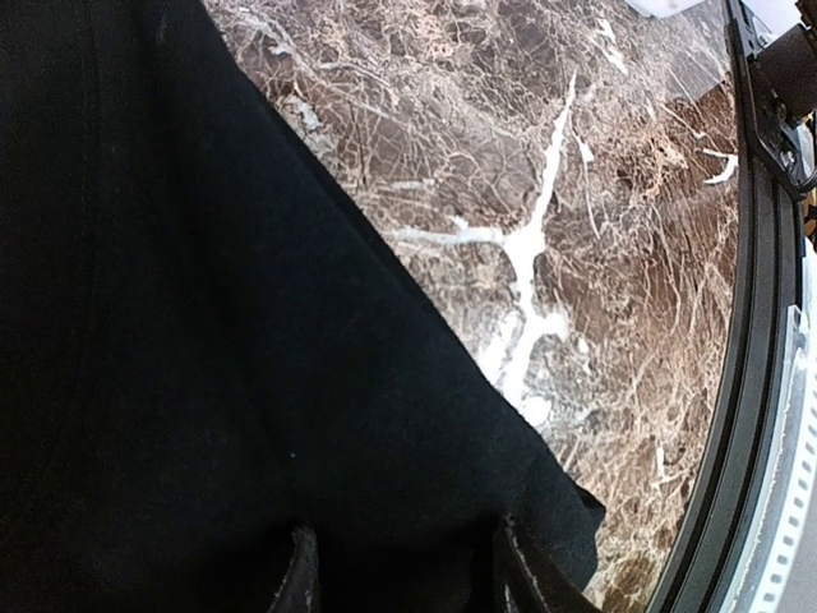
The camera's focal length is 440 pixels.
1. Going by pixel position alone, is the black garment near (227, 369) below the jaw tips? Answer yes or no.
No.
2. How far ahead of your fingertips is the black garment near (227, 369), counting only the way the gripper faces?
23 mm.
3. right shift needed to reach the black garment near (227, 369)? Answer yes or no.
No.
